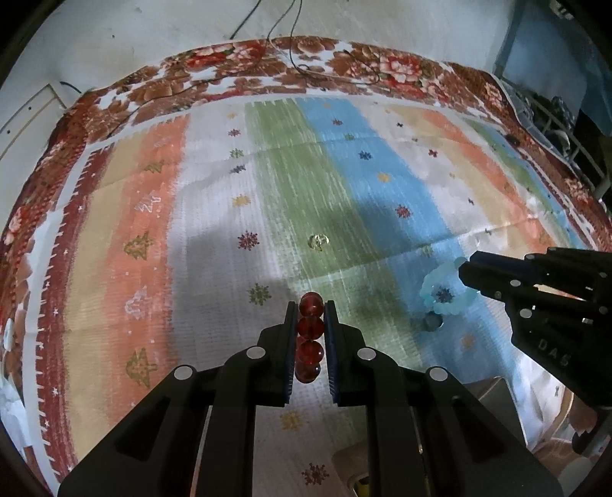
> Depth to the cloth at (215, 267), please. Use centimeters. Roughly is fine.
Looks like 22 centimeters.
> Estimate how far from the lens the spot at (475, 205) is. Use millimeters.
305 millimeters or so.
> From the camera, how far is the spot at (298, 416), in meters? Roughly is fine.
Estimated at 0.16 meters.
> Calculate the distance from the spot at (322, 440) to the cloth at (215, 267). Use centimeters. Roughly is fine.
That's roughly 19 centimeters.
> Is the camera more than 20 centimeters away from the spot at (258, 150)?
Yep
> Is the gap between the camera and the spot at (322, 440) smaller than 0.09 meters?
Nope
